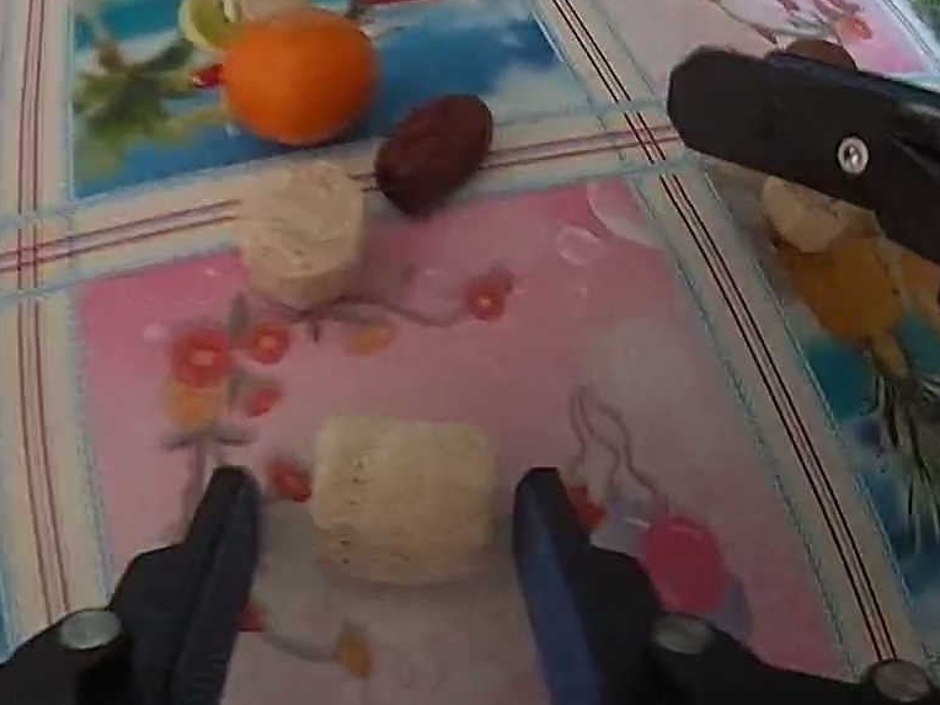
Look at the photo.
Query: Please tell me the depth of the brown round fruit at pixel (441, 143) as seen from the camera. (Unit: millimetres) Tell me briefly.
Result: The depth is 147 mm.
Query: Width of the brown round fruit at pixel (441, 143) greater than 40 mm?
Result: No.
